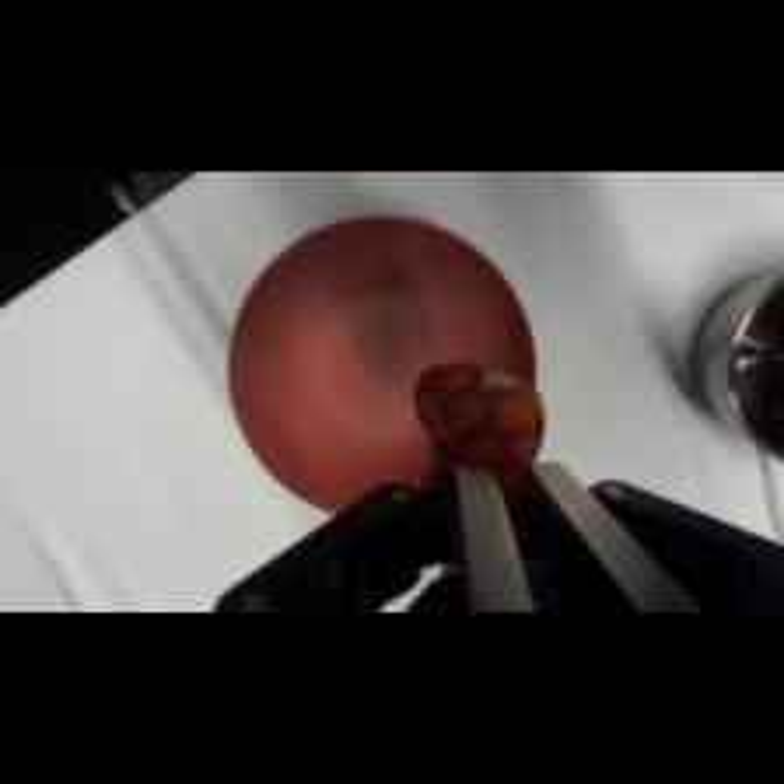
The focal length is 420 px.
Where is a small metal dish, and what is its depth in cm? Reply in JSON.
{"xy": [750, 358], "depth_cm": 29.7}
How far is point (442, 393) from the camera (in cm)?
14.0
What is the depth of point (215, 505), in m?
0.32
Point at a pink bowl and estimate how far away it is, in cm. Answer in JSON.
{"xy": [341, 376], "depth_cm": 29.5}
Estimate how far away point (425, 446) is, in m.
0.29
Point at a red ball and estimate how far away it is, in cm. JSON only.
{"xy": [477, 414], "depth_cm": 12.6}
